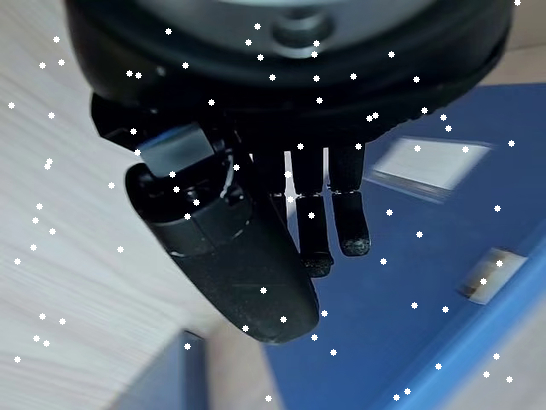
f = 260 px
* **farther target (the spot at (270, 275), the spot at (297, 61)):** The spot at (270, 275).
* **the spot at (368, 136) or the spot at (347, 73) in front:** The spot at (347, 73).
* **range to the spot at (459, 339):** 5.4in.
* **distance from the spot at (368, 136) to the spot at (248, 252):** 1.9in.
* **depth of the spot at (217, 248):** 2.4in.
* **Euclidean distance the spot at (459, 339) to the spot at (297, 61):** 6.3in.
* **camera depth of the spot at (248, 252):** 2.5in.
